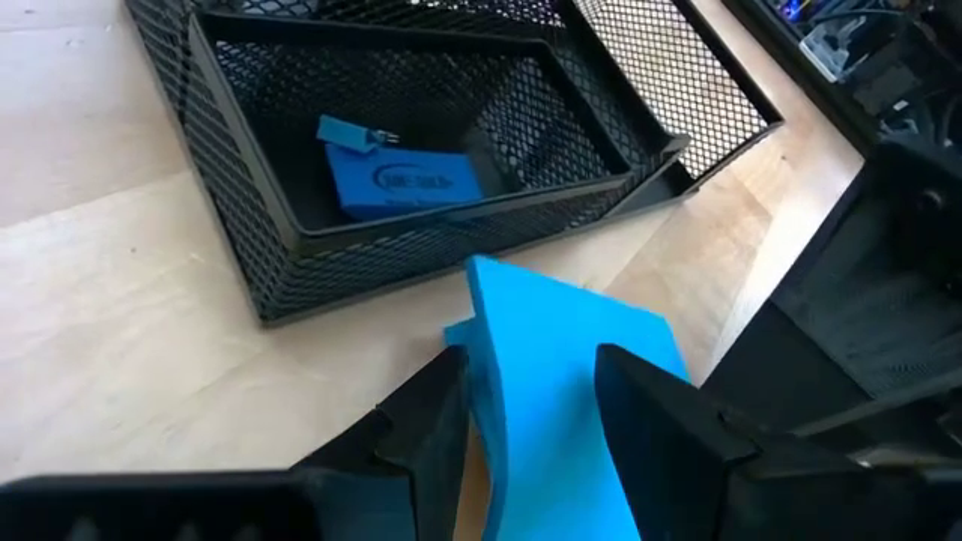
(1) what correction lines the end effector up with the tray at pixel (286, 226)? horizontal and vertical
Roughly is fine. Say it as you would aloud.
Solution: Four centimetres to the left; four centimetres up.
